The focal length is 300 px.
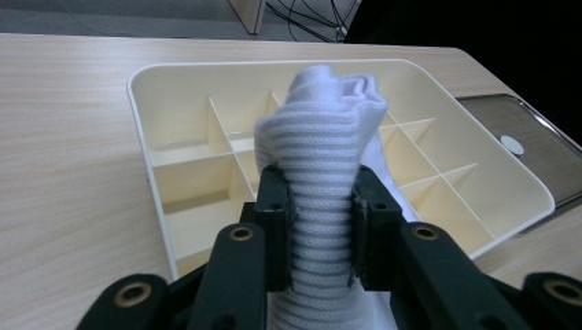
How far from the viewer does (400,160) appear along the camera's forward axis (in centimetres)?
29.9

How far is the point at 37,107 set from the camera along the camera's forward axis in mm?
253

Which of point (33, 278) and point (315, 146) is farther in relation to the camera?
point (33, 278)

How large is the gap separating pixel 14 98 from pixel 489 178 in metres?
0.431

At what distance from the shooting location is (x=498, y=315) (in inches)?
1.80

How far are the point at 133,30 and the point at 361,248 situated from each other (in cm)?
178.0

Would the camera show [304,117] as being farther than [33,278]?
No

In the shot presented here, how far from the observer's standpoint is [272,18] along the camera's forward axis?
75.21 inches

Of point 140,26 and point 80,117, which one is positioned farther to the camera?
point 140,26

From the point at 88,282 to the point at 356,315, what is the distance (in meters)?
0.176

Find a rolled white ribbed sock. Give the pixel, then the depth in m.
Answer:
(330, 171), 0.088 m

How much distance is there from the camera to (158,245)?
8.28 inches

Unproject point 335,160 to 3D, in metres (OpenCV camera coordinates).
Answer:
(0.013, -0.002, 0.088)

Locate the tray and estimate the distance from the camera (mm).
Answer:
[147, 112], 231 mm

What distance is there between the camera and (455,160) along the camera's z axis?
30.6 centimetres

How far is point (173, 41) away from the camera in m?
0.363

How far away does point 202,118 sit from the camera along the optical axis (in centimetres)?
26.4

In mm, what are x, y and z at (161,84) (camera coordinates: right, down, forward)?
(-99, -62, 227)

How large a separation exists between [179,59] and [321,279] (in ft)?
1.096
